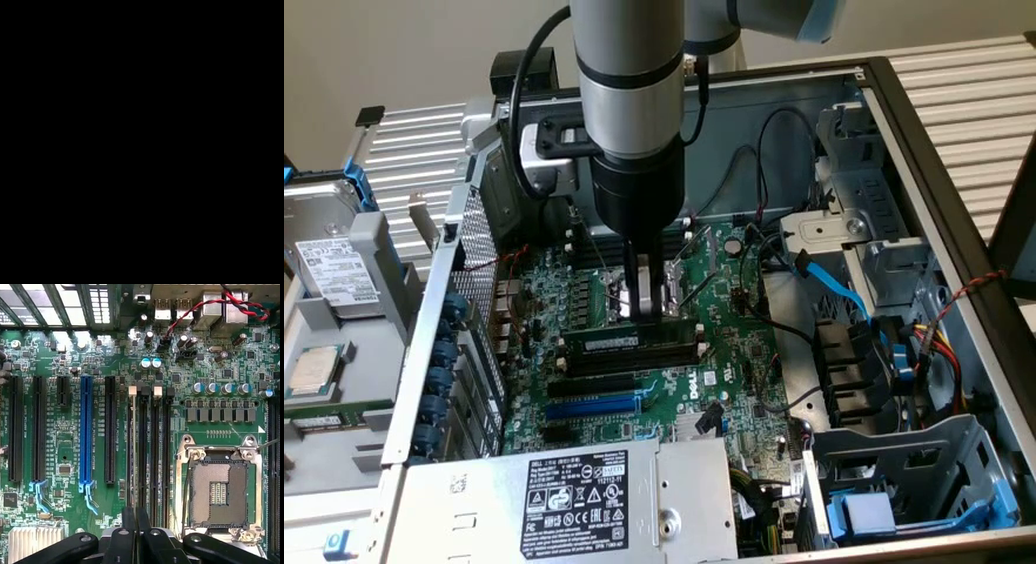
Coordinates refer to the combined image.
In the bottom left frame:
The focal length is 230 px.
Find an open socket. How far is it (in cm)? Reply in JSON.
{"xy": [218, 490], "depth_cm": 20.0}
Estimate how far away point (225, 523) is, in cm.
19.9
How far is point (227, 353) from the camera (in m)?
0.20
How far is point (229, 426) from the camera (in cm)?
20.2
